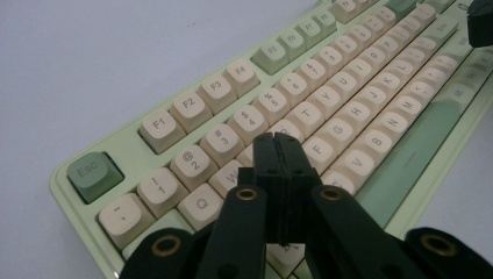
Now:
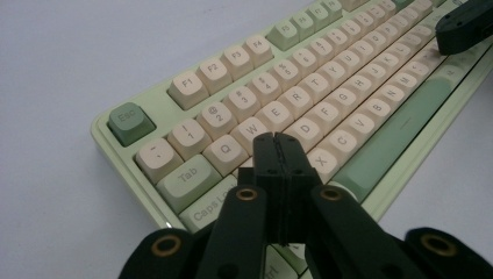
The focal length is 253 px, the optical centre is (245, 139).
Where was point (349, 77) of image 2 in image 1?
[343, 104]
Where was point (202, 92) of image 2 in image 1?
[177, 132]
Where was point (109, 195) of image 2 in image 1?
[77, 252]
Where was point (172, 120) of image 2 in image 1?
[143, 167]
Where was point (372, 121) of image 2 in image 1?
[372, 160]
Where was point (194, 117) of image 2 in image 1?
[167, 165]
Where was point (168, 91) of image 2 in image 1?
[138, 131]
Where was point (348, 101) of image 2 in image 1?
[343, 135]
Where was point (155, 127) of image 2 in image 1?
[123, 177]
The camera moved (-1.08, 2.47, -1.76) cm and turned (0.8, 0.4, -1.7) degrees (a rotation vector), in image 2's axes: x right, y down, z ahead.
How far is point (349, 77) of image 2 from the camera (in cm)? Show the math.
Same point in image 1: (343, 104)
Lens distortion: small
Without the rotation = (343, 104) rotated by (-0.8, -0.4, 1.7) degrees = (342, 111)
Parallax in y = 111 - 77 = 34 px
Pixels from centre = 111 - 139 = -28 px
Depth = (focal length * move down - pixels from centre * move ahead) / parallax = (253 * 2.47 - (-28) * (-1.76)) / 34 = (624.91 - 49.28) / 34 = 575.63 / 34 = 16.9 cm
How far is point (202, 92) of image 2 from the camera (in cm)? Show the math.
Same point in image 1: (177, 132)
Lens distortion: small
Without the rotation = (177, 132) rotated by (-0.8, -0.4, 1.7) degrees = (175, 133)
Parallax in y = 133 - 92 = 41 px
Pixels from centre = 133 - 139 = -6 px
Depth = (focal length * move down - pixels from centre * move ahead) / parallax = (253 * 2.47 - (-6) * (-1.76)) / 41 = (624.91 - 10.56) / 41 = 614.35 / 41 = 15.0 cm
